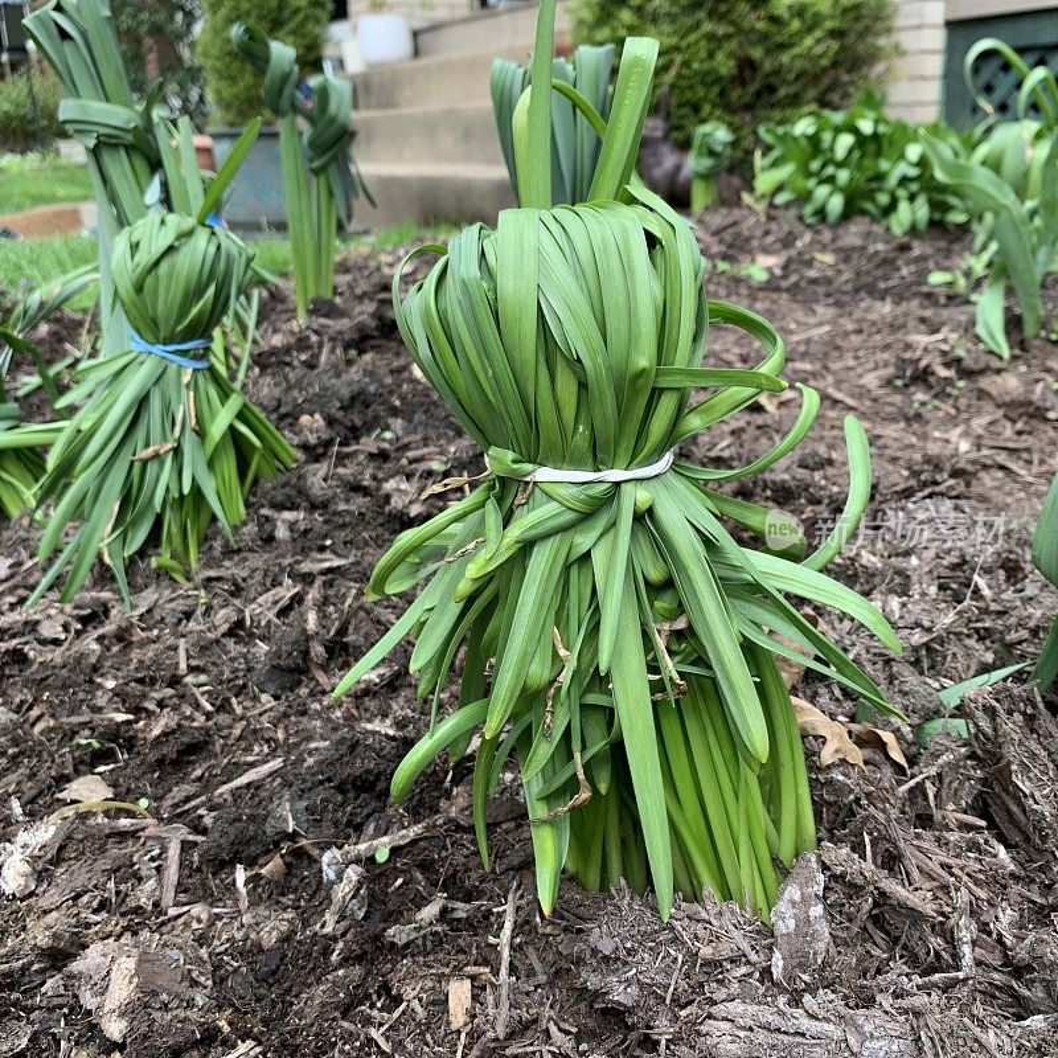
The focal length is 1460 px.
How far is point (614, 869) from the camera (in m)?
1.318
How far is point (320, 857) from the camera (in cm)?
140.0
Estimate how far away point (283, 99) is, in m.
2.073
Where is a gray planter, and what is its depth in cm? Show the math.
Pixel: (254, 181)
Endpoints: (240, 128), (263, 230)
Apparent size = sqrt((263 - 240)**2 + (230 - 128)**2) = 105 px
True size ~ 23.1 cm
Depth = focal length * true size / apparent size = 1460 * 23.1 / 105 = 321.2 cm
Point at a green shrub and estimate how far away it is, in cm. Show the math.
Pixel: (857, 169)
Endpoints: (765, 151), (958, 196)
Apparent size = sqrt((958 - 765)**2 + (196 - 151)**2) = 198 px
True size ~ 36.3 cm
Depth = focal length * true size / apparent size = 1460 * 36.3 / 198 = 267.7 cm
